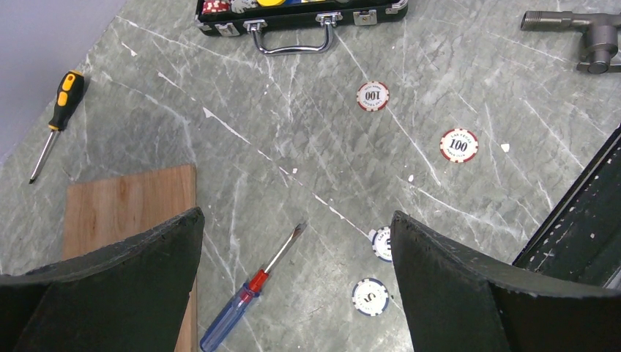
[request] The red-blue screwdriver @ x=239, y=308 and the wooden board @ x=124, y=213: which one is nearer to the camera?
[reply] The red-blue screwdriver is the nearer one.
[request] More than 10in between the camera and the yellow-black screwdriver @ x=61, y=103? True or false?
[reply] True.
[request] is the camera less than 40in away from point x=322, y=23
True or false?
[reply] True.
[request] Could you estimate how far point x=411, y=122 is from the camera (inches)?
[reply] Maybe 15.0in.
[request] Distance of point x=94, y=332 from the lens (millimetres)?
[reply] Somewhere near 73mm.
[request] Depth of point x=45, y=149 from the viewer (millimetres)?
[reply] Around 529mm.
